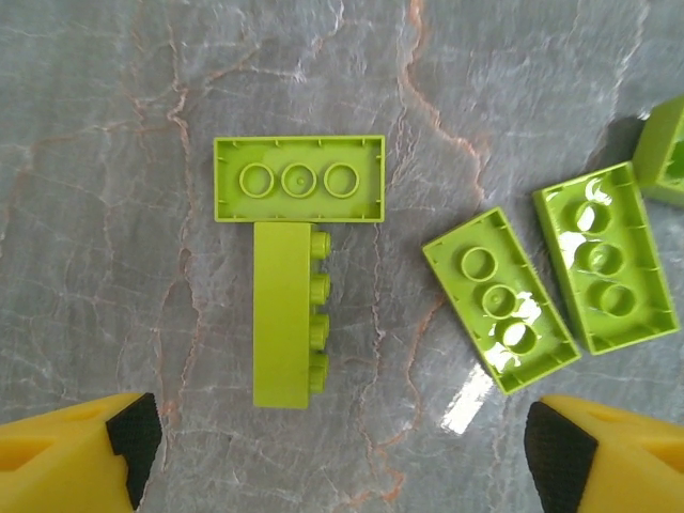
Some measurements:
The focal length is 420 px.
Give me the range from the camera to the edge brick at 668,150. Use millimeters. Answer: 137
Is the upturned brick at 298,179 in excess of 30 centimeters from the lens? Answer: no
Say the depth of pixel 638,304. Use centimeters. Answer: 15.1
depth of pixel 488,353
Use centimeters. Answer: 16.0
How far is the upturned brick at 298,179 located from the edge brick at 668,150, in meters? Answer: 0.125
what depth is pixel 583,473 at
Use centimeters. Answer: 7.3
